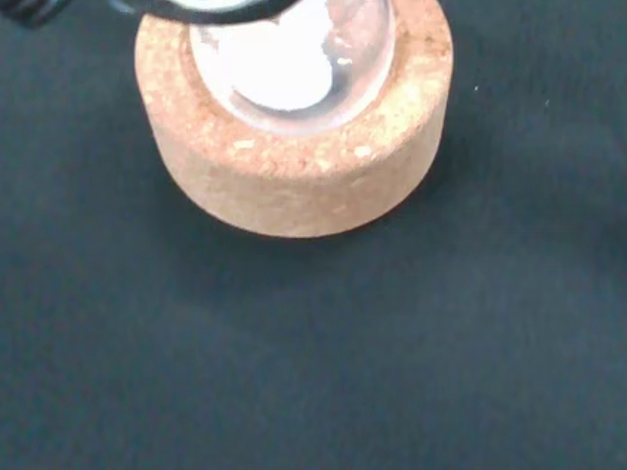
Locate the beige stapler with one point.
I can't answer that: there isn't a beige stapler in the photo.
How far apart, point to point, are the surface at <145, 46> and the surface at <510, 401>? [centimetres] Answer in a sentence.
Taking depth into account, the surface at <145, 46> and the surface at <510, 401> are 12.4 centimeters apart.
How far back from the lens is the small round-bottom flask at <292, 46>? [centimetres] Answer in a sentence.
The small round-bottom flask at <292, 46> lies at roughly 21.1 centimeters from the camera.
